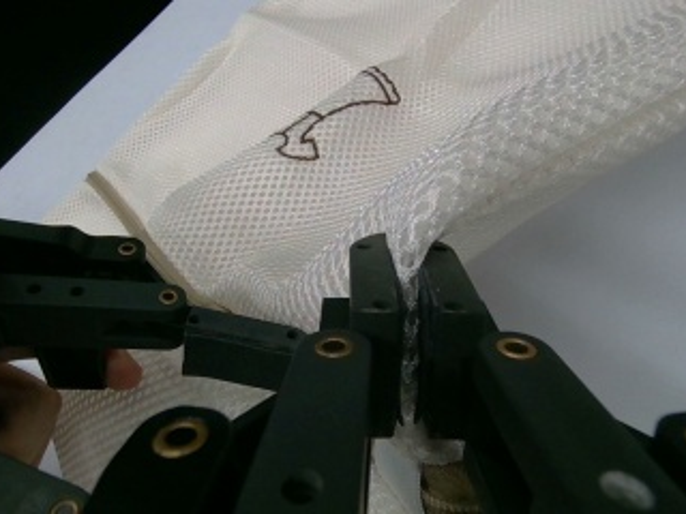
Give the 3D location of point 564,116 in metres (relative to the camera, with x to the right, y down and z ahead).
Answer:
(0.051, -0.032, 0.105)

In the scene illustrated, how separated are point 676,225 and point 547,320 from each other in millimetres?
61

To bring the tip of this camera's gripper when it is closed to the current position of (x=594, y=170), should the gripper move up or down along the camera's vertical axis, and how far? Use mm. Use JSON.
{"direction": "up", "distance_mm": 30}

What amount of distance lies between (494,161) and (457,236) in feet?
0.08

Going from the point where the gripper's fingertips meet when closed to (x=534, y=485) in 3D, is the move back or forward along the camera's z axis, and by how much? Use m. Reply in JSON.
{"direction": "back", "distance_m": 0.062}

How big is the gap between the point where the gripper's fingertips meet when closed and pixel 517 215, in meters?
0.05

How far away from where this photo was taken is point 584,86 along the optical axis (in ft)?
0.36

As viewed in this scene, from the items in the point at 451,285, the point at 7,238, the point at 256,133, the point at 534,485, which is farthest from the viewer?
the point at 256,133

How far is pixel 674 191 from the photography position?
0.18m

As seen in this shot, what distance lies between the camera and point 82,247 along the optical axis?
0.13m

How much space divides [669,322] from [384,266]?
0.12 meters

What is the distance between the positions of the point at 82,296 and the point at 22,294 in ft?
0.07

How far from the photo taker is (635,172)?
0.19 m

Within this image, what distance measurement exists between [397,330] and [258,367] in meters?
0.05

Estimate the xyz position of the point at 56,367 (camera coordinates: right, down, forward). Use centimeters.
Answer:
(-9.3, 3.6, 15.3)

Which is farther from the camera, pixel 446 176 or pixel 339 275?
pixel 339 275

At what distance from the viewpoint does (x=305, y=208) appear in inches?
8.16

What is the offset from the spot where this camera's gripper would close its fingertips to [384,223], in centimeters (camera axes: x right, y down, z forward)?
(-0.1, -1.8, 1.5)

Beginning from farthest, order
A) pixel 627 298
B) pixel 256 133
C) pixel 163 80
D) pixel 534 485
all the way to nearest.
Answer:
pixel 163 80 > pixel 256 133 > pixel 627 298 > pixel 534 485

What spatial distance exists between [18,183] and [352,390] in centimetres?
45.9

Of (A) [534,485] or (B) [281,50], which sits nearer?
(A) [534,485]

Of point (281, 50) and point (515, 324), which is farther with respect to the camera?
point (281, 50)

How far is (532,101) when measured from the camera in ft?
0.36

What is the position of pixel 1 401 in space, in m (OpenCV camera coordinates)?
(-0.109, 0.046, 0.150)

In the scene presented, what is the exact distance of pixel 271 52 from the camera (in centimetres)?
32.3

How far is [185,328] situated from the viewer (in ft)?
0.37

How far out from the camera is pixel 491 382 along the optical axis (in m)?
0.06
